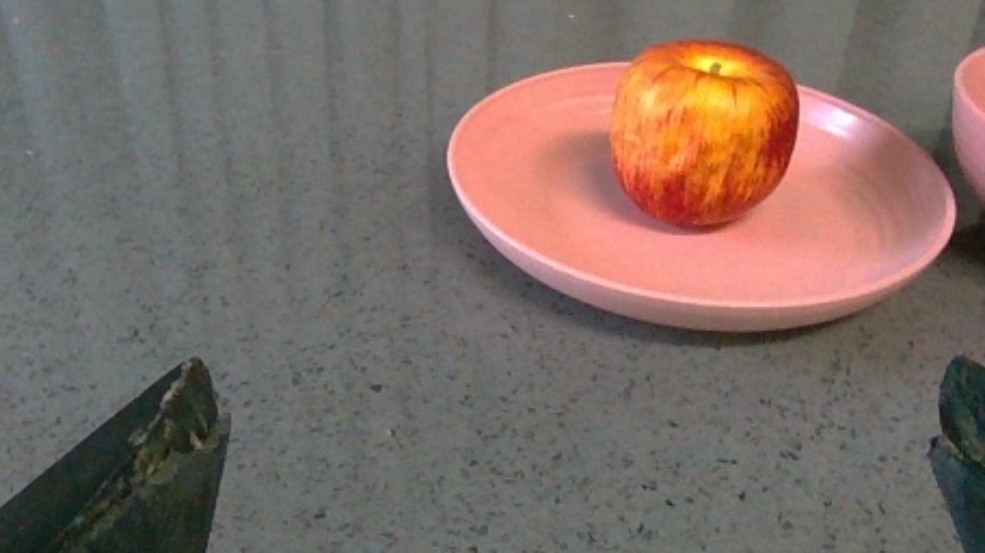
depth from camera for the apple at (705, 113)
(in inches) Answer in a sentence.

The apple at (705, 113) lies at roughly 11.8 in from the camera.

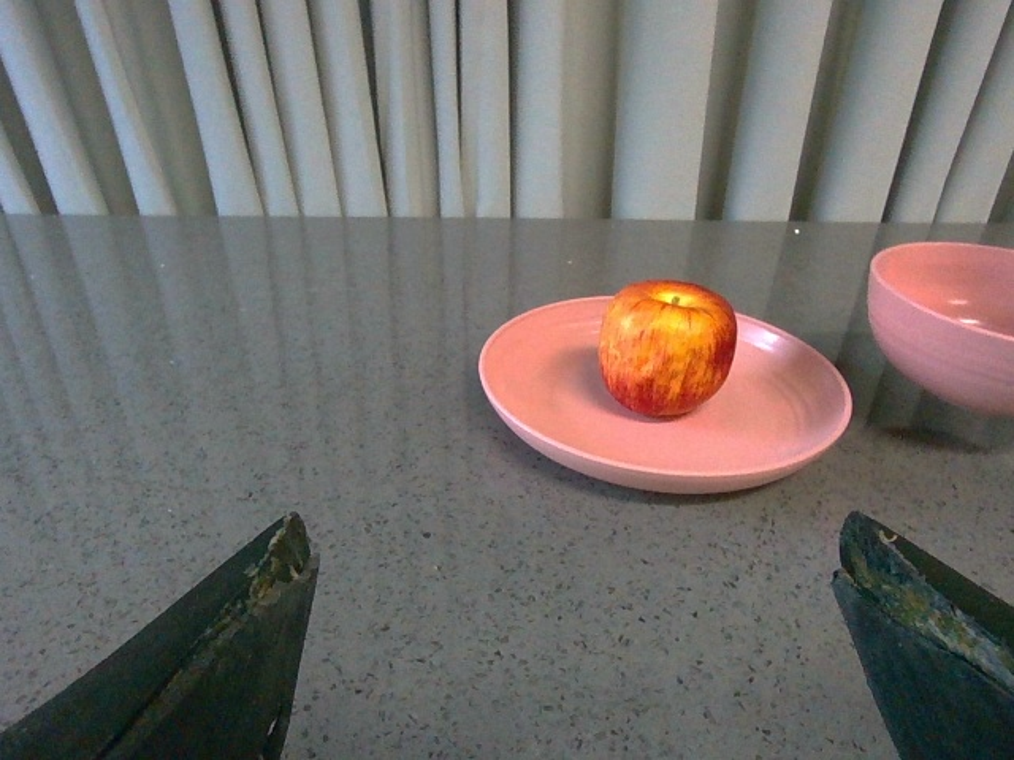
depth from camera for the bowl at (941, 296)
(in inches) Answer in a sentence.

The bowl at (941, 296) lies at roughly 15.1 in from the camera.

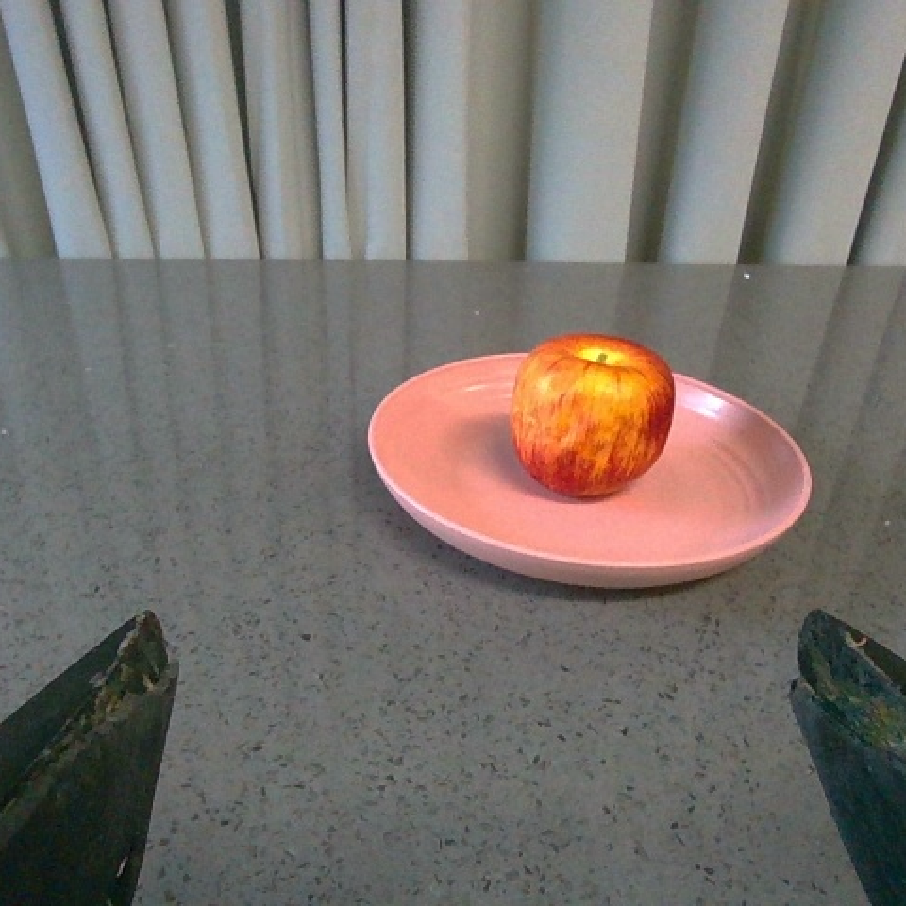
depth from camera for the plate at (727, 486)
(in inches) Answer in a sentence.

The plate at (727, 486) lies at roughly 13.5 in from the camera.

